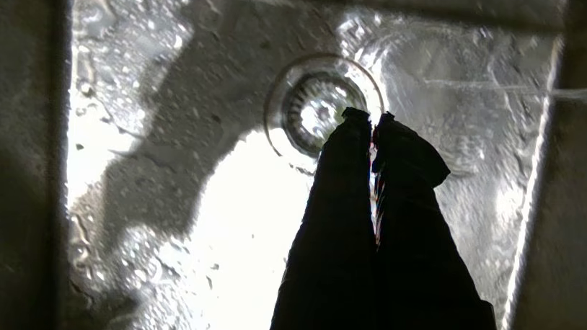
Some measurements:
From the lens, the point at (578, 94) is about 16.7 inches away.
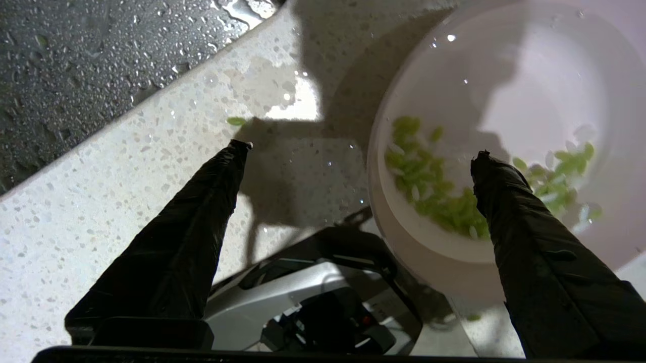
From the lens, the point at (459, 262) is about 6.2 inches away.
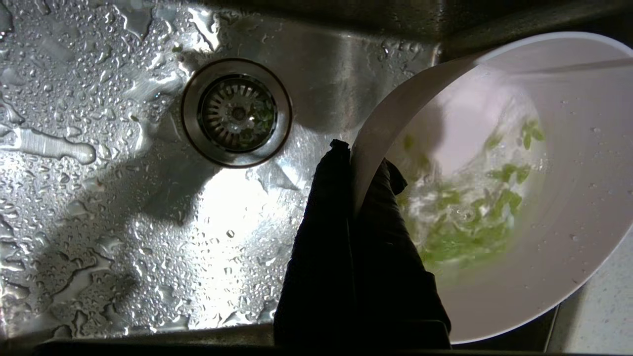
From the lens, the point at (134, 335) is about 15.3 inches away.
